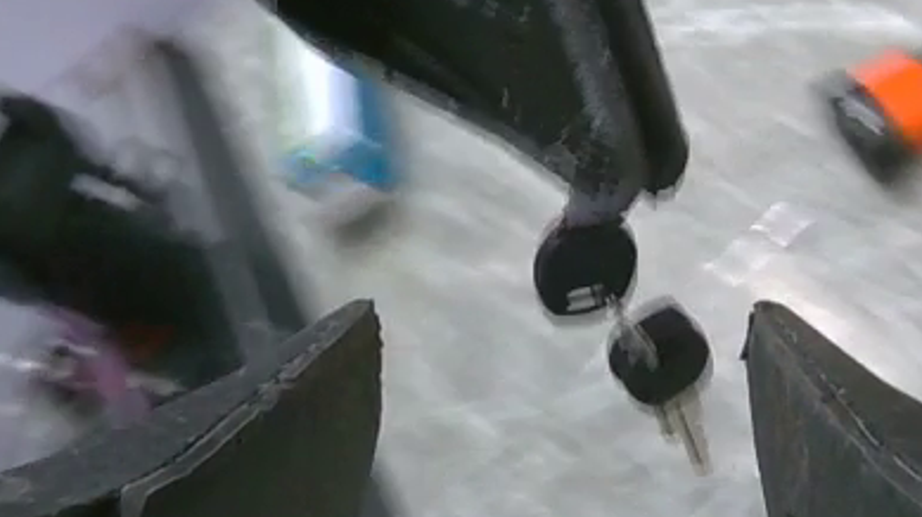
Input: Suppose a light puff of air blows the key at (657, 356) slightly toward the camera's left. Do the key at (657, 356) and the orange-red padlock at (901, 100) end up further apart or closer together?
Output: further apart
Input: If the key at (657, 356) and the orange-red padlock at (901, 100) were lined up directly in front of the lens without changing how far each is from it, which would be at least partly hidden, the key at (657, 356) or the orange-red padlock at (901, 100)?
Output: the orange-red padlock
Input: Scanning the photo bottom row first and moving up, which gets encountered earlier, the orange-red padlock at (901, 100) or the key at (657, 356)?
Output: the key
Input: Suppose the picture is drawn on a screen starting at its top row. Which shows up first, the key at (657, 356) or the orange-red padlock at (901, 100)?
Output: the orange-red padlock
Input: Which of the key at (657, 356) or the orange-red padlock at (901, 100) would a ball rolled straight from the camera at constant speed take longer to hit, if aimed at each in turn?
Output: the orange-red padlock
